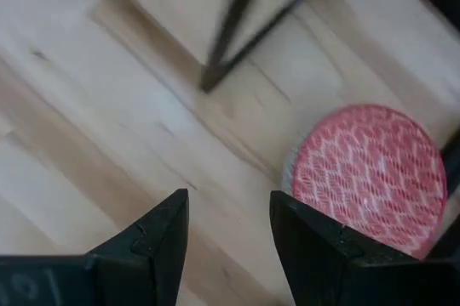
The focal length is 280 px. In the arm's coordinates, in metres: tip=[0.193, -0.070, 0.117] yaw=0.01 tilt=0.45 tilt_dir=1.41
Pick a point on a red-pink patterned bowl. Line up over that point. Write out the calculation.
Red-pink patterned bowl: pixel (367, 173)
Spot straight below the gripper: (203, 189)
Gap right in the image ≈ 0.118 m
Gap up in the image ≈ 0.013 m
Image right, in the arm's axes = (cos(yaw), sin(yaw)) = (cos(0.01), sin(0.01)) = (1.000, 0.010)
Image up, in the arm's axes = (-sin(yaw), cos(yaw)) = (-0.010, 1.000)
Move = gap right × image right + gap up × image up = 0.118 × (1.000, 0.010) + 0.013 × (-0.010, 1.000) = (0.118, 0.014) m
Goal = tip + move = (0.193, -0.070) + (0.118, 0.014) = (0.311, -0.056) m
Distance to move = √(0.118² + 0.014²) = 0.119 m
Lined up to begin with (within 0.02 m)? 0.119 ≥ 0.02, so no
